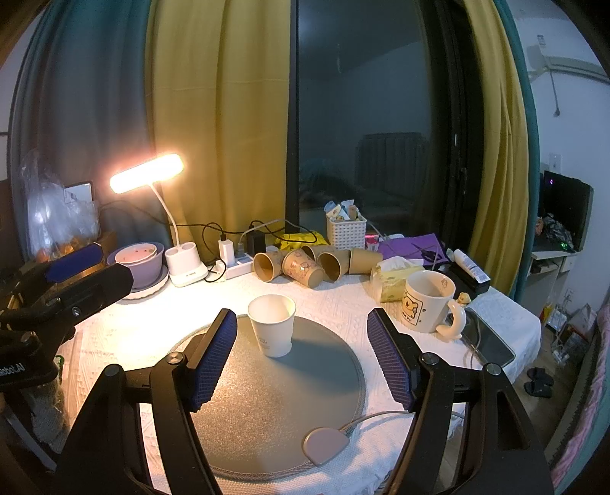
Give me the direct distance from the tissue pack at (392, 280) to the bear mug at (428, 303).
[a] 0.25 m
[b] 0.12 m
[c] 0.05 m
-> [b] 0.12 m
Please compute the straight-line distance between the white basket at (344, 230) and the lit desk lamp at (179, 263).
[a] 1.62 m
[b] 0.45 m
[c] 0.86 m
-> [b] 0.45 m
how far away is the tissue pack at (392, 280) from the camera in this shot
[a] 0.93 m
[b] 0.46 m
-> [b] 0.46 m
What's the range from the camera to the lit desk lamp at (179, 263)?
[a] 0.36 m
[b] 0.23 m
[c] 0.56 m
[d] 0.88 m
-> [c] 0.56 m
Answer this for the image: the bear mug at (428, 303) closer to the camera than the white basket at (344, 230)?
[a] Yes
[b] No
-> [a] Yes
